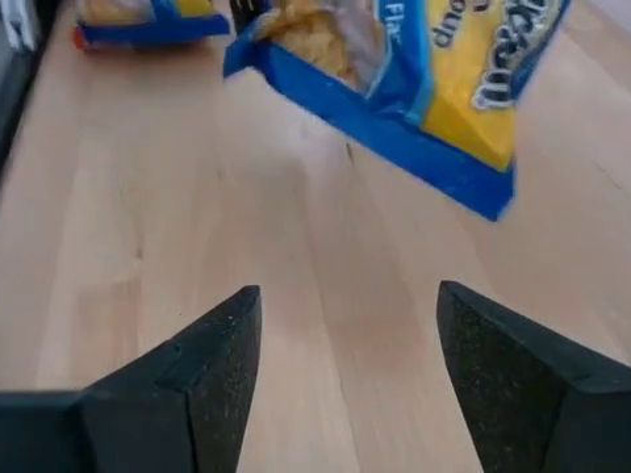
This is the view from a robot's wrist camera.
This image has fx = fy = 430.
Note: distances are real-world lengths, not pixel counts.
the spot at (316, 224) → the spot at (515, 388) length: 7.4 in
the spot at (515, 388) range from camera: 2.9 in
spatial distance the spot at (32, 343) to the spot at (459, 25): 9.1 in
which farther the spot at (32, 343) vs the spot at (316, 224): the spot at (316, 224)
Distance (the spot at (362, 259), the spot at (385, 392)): 2.9 in
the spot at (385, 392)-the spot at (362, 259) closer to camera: the spot at (385, 392)
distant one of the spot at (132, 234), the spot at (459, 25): the spot at (132, 234)
